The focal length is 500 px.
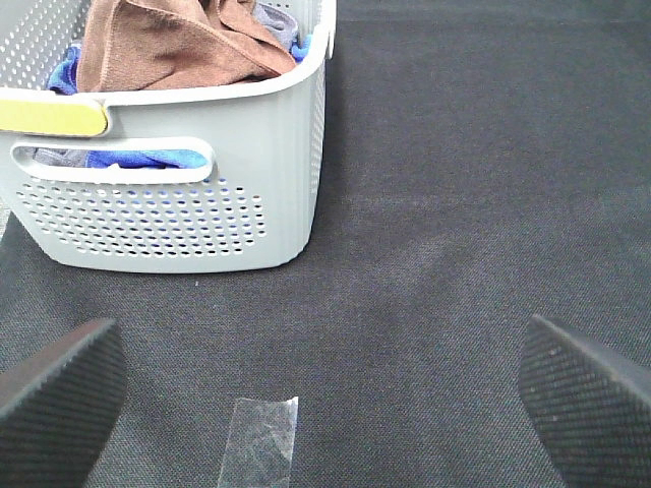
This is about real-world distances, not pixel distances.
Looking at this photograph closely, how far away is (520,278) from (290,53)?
32.9cm

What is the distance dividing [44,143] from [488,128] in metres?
0.425

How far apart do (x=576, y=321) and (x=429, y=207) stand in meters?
0.154

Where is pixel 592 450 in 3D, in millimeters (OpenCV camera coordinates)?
(50, 43, 95)

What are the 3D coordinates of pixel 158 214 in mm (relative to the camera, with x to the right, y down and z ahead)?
(-117, -6, 355)

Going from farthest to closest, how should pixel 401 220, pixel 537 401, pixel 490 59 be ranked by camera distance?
pixel 490 59 → pixel 401 220 → pixel 537 401

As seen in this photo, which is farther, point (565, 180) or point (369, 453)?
point (565, 180)

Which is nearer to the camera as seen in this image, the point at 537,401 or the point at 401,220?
the point at 537,401

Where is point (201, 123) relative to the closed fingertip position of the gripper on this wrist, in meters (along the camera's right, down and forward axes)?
(-0.070, -0.088, 0.168)

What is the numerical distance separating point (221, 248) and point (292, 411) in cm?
13.1

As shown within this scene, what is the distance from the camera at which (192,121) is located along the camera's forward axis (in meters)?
0.287

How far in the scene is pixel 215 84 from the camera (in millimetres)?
460

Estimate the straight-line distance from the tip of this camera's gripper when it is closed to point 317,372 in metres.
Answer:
0.261

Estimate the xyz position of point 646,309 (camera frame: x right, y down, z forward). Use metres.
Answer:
(0.255, 0.069, 0.401)

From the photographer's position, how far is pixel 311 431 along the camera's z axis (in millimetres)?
343

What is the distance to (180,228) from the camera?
368 millimetres

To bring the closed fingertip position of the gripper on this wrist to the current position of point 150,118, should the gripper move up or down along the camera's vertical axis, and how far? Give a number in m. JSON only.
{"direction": "up", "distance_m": 0.090}

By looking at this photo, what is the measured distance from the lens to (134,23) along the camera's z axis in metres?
0.439

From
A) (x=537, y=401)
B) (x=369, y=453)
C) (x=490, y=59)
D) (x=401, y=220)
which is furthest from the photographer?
(x=490, y=59)

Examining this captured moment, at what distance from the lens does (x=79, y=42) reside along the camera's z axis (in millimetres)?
509

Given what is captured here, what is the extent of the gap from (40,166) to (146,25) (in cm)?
17.8

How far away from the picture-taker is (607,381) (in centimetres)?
9.0

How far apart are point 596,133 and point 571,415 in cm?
51.4

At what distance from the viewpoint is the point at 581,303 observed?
405 mm

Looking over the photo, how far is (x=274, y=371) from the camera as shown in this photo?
1.214 ft

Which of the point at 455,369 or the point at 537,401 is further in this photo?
the point at 455,369

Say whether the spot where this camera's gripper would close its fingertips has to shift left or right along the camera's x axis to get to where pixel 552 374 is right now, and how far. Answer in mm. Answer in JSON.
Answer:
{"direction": "right", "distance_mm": 49}
